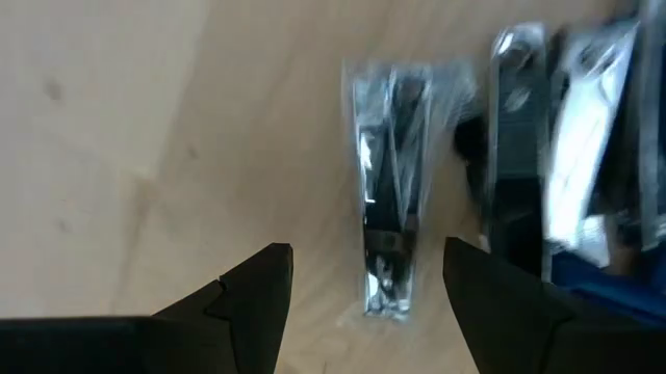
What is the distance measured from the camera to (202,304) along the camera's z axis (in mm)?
63

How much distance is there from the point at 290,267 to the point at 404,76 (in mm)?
62

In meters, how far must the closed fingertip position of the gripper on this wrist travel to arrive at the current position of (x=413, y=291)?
0.023

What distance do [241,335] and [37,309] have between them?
11.3 cm

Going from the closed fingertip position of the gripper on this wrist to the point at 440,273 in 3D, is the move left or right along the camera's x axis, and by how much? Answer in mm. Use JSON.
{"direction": "right", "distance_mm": 25}

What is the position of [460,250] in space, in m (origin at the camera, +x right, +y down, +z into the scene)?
(0.035, 0.017, 0.095)

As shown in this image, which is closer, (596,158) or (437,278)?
(596,158)

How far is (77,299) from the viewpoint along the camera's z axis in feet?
0.400

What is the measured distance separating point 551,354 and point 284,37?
9.3cm

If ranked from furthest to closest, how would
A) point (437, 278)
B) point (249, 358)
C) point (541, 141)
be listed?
point (437, 278) → point (541, 141) → point (249, 358)

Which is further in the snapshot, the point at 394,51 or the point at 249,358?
the point at 394,51

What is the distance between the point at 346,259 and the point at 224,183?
46 millimetres

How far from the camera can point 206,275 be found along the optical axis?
4.57 inches

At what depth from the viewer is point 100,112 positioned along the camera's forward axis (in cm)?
9.9

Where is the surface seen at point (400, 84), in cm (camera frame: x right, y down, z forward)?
(1.7, -2.9, 9.1)

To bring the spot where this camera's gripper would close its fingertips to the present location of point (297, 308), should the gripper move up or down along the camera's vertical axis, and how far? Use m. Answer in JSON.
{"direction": "down", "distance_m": 0.023}

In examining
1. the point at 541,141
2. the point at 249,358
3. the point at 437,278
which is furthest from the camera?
the point at 437,278

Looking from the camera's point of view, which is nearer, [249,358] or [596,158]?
[249,358]

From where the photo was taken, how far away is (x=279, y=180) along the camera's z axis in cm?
10.3

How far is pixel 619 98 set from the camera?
0.283ft

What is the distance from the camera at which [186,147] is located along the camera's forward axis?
101mm

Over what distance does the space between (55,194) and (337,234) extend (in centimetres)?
9.3

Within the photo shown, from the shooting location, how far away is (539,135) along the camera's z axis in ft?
0.291

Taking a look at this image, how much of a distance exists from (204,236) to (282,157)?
39mm

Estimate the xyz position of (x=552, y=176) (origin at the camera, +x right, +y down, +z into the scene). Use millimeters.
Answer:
(59, -4, 91)

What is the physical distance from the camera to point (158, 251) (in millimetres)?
114

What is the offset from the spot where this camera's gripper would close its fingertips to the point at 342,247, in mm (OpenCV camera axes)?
(-8, 0, 0)
